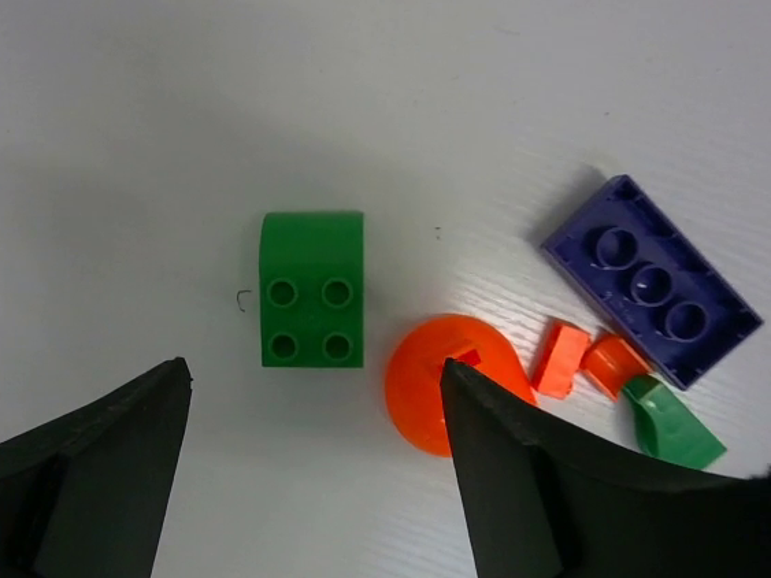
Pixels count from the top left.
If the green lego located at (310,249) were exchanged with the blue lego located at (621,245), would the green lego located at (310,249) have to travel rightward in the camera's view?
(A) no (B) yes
B
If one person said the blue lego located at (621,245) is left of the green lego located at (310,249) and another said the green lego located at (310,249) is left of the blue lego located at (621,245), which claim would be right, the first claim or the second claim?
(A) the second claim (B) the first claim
A
